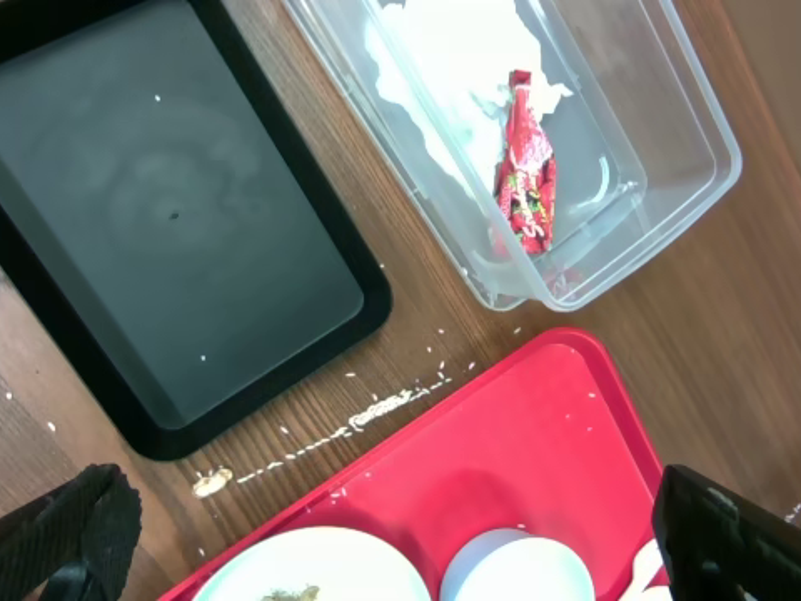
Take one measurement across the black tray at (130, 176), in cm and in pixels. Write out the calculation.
True size ≈ 20.2 cm
Edge pixels: (7, 272), (274, 95)
Size in the image = √((274 − 7)² + (272 − 95)²) = 320 px
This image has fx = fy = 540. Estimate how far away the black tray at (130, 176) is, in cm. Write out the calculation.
Distance from the camera = focal length × true size / size in the image = 540 × 20.2 / 320 = 34.1 cm
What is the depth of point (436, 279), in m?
0.414
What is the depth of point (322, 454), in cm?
39.0
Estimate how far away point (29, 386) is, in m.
0.335
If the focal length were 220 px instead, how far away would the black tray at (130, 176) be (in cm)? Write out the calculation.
Distance from the camera = focal length × true size / size in the image = 220 × 20.2 / 320 = 13.9 cm
